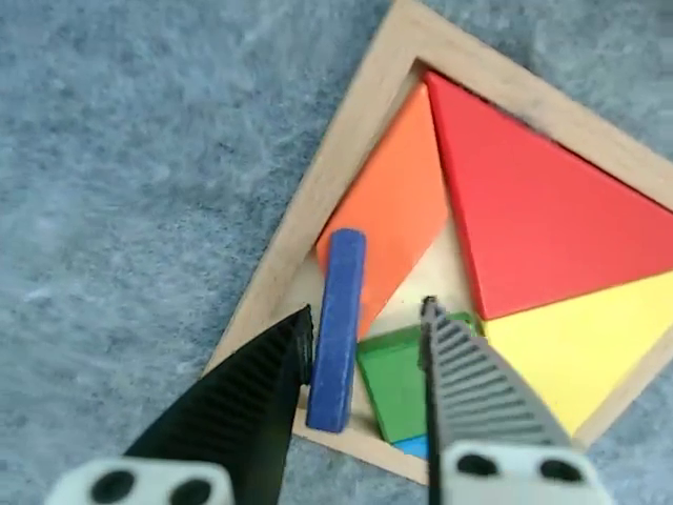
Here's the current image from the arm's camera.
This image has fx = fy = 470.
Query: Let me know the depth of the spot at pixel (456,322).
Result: Maybe 11.5 centimetres.
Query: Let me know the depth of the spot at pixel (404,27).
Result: Maybe 10.7 centimetres.
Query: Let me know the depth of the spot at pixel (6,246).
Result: Maybe 13.3 centimetres.
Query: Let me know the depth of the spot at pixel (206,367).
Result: Maybe 14.3 centimetres.
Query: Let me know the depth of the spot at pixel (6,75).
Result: Maybe 11.7 centimetres.
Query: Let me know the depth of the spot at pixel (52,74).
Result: Maybe 11.8 centimetres.
